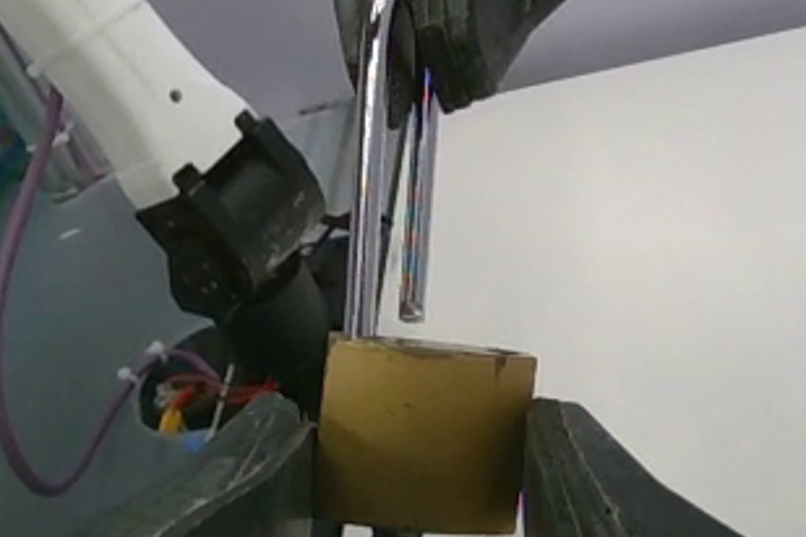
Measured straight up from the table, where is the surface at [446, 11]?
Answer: about 33 cm
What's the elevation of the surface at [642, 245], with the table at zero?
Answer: about 0 cm
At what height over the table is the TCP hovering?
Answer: about 29 cm
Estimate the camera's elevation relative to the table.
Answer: about 39 cm
